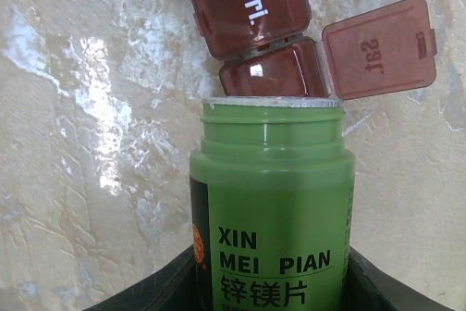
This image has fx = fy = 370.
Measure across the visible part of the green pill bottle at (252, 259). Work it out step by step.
Real span ~ 4.3 cm
Opposite edges: (196, 259), (347, 259)
Span in the image = 347 - 196 = 151 px
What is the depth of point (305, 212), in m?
0.091
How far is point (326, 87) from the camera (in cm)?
14.2
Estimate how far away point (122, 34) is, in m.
0.144
